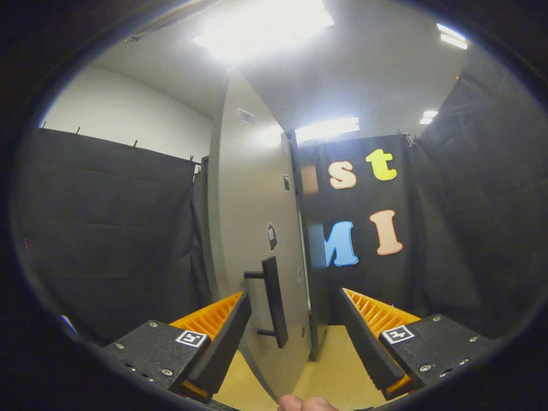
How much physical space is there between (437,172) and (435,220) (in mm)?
339

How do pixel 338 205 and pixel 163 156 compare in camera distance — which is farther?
pixel 163 156

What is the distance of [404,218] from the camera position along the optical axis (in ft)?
3.030

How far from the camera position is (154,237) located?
1.115 metres

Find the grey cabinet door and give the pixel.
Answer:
(245, 228)

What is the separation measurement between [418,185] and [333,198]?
589 mm

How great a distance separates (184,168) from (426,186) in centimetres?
188.0

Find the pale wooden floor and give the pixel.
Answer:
(337, 365)

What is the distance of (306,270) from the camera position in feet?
1.521

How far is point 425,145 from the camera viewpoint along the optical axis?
0.881m

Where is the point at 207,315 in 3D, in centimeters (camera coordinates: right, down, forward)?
(-4.8, 8.4, 10.0)

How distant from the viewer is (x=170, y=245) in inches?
47.12

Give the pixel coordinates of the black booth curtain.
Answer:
(108, 228)

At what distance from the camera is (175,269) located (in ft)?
3.760

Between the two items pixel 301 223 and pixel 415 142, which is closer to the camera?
pixel 301 223

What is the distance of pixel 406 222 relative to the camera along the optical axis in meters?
0.910

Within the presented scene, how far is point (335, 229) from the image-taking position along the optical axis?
3.570 ft

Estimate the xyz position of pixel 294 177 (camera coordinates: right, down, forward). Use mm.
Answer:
(55, -89, 514)

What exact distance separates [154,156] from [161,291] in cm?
116.8

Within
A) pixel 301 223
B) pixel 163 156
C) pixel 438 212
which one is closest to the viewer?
pixel 301 223
